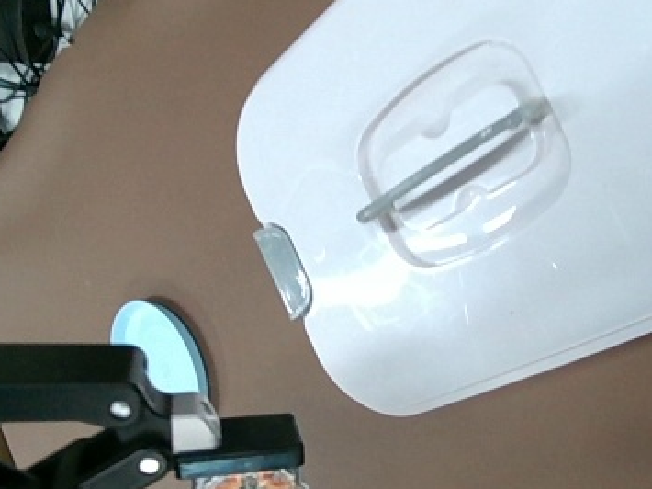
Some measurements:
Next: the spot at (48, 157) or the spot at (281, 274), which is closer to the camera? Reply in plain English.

Pretty sure it's the spot at (281, 274).

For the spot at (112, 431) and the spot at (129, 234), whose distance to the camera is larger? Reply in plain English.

The spot at (129, 234), by depth.

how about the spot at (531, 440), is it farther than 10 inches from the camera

yes

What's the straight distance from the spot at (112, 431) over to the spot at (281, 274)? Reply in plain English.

roughly 8.4 inches

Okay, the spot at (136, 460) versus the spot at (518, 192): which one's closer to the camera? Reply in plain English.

The spot at (136, 460) is the nearer one.

